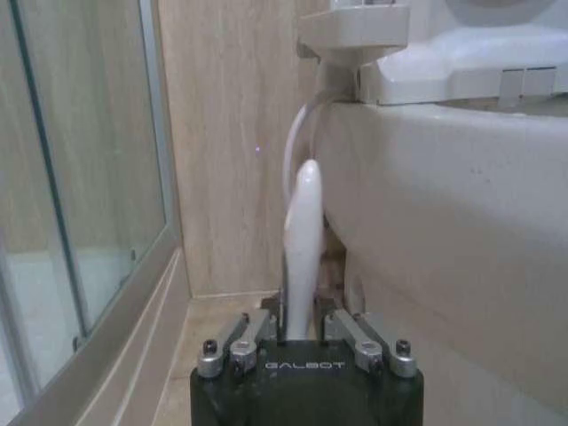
Estimate the true distance between the spot at 224,278 and the spot at 463,24. Report lengths in m. Return JSON.
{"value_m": 0.641}
Depth estimate for the spot at 537,230, please. Report lengths in m. Return JSON.
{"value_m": 0.212}
How far away from the viewer does the spot at 463,24 sit, in m? Return JSON.
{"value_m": 0.427}
Need the closer of the spot at 179,257 and the spot at 59,69 to the camera. Return JSON.
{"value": "spot at 59,69"}
Please tell me the depth of the spot at 224,278 as seen from the camera. Report lengths in m. Return JSON.
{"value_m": 0.759}
